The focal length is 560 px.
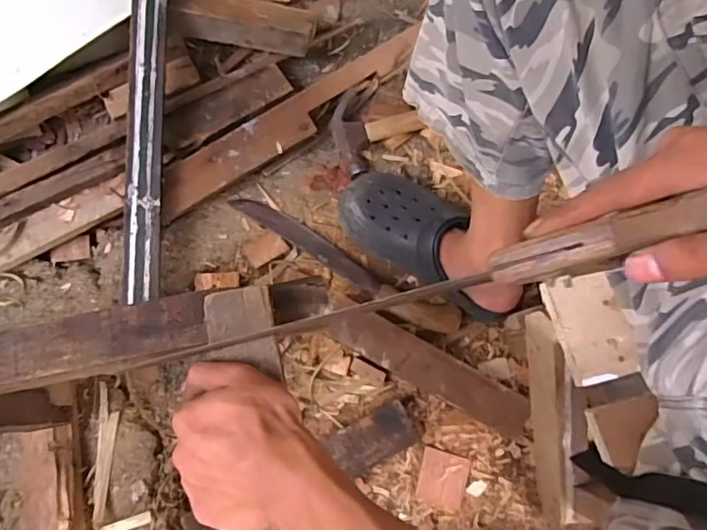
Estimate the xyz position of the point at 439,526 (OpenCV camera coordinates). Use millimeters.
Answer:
(109, 336, 742)

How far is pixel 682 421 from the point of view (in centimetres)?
45.5

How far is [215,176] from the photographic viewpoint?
76.8 cm

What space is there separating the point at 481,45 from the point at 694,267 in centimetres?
29.4

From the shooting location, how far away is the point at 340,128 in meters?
0.813

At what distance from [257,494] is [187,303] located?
0.162 m

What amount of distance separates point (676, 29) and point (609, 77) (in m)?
0.048

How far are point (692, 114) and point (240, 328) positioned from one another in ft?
1.186

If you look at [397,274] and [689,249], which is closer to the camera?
[689,249]

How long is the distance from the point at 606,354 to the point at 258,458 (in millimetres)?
354

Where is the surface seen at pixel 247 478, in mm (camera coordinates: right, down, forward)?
(-67, 135, 353)

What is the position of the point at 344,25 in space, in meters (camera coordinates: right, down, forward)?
(-0.015, -0.375, 0.861)

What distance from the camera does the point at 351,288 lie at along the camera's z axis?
2.576 ft

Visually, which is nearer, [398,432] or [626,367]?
[626,367]

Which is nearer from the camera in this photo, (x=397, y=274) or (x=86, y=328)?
(x=86, y=328)

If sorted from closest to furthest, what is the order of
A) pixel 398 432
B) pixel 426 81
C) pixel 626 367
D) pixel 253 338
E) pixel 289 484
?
pixel 289 484 → pixel 253 338 → pixel 626 367 → pixel 426 81 → pixel 398 432

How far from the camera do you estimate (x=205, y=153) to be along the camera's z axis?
760 mm

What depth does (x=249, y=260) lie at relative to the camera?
79.1cm

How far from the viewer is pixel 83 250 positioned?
789mm

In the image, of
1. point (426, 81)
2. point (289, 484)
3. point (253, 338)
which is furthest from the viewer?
point (426, 81)

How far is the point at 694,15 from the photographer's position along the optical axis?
0.387 m

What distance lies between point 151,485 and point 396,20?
77.3 centimetres

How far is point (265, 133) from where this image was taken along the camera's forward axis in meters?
0.782
